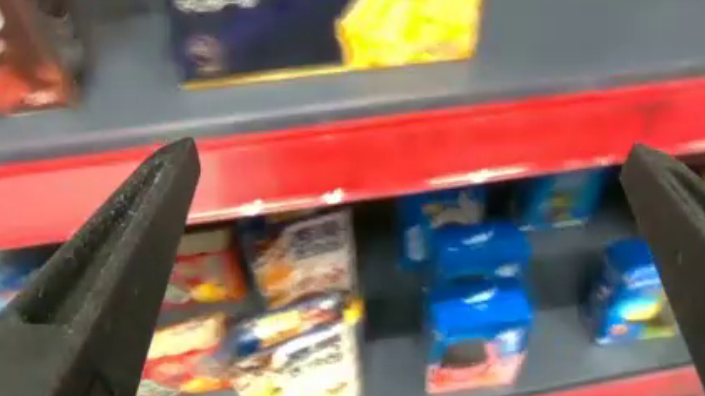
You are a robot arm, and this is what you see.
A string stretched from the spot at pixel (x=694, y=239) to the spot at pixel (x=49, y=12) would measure 28.4cm.
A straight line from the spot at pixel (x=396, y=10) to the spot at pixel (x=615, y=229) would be 57.7cm long.
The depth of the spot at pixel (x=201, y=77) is 28.9cm.
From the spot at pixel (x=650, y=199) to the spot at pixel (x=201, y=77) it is 23.6cm.
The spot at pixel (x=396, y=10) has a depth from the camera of 27.6cm.
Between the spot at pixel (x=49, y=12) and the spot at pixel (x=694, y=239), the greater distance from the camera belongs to the spot at pixel (x=49, y=12).
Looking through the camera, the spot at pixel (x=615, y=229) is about 72.7cm away.
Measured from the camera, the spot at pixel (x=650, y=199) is 11.3cm away.
